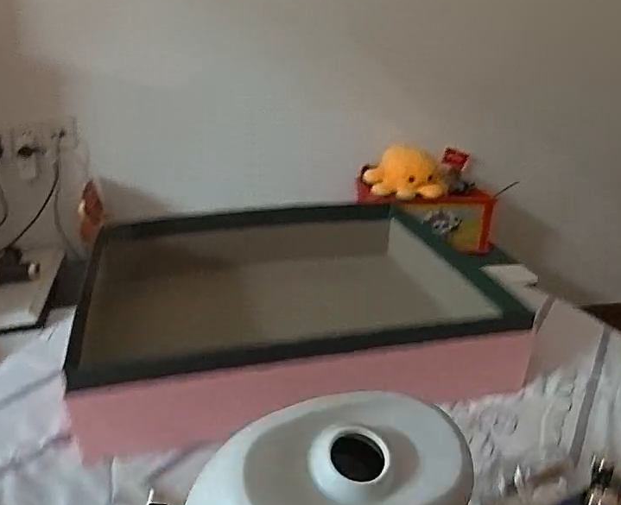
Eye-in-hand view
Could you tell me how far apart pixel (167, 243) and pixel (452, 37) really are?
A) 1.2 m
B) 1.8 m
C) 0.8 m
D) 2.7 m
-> A) 1.2 m
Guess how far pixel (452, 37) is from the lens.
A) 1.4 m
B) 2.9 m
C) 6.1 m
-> A) 1.4 m
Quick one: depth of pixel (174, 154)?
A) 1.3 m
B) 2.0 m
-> A) 1.3 m
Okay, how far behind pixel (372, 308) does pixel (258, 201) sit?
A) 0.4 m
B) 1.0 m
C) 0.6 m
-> B) 1.0 m
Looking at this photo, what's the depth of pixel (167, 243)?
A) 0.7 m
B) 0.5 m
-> B) 0.5 m
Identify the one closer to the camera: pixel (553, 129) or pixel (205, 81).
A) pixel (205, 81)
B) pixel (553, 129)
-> A) pixel (205, 81)
